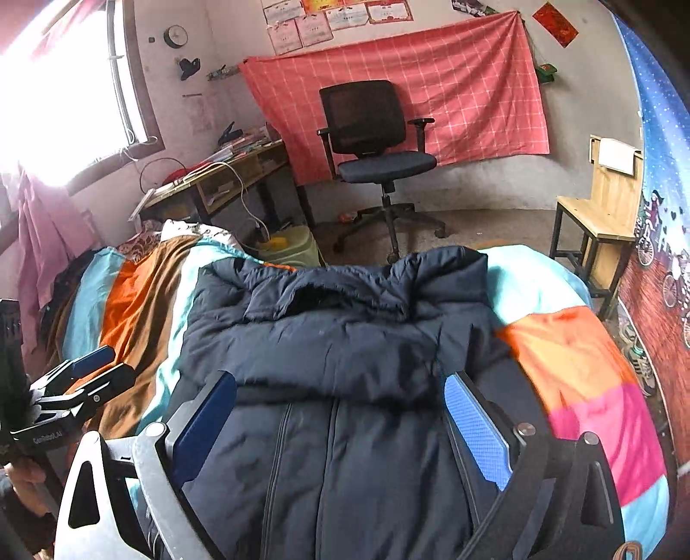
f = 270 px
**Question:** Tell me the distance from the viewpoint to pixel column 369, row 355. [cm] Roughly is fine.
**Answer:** 28 cm.

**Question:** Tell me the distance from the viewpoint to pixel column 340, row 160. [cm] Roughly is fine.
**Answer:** 147 cm.

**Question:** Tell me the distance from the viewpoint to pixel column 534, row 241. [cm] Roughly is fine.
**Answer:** 126 cm.

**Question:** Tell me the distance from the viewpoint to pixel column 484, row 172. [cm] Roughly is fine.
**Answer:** 147 cm.

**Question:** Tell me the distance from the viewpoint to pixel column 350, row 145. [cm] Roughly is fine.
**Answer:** 135 cm.

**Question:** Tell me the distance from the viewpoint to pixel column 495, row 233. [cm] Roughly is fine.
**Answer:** 139 cm.

